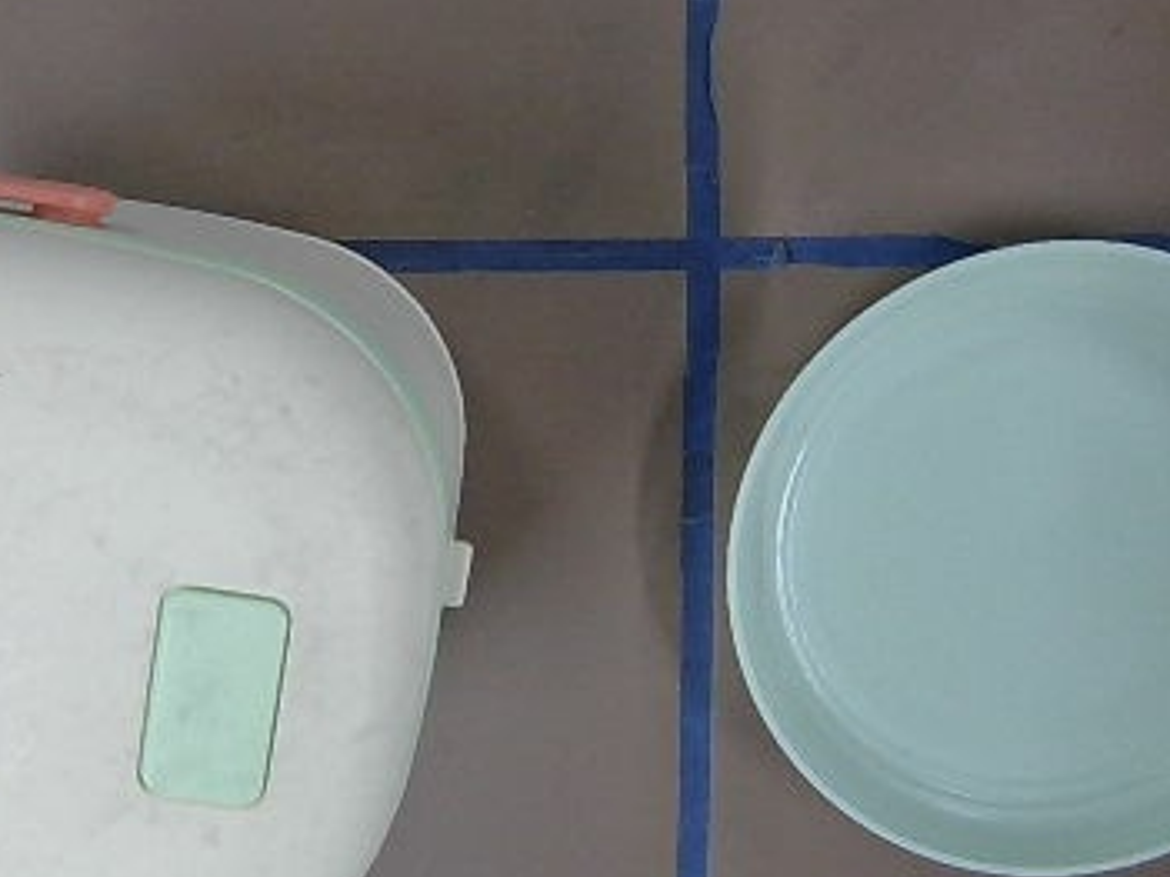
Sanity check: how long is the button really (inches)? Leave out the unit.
1.7
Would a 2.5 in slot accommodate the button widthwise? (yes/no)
yes
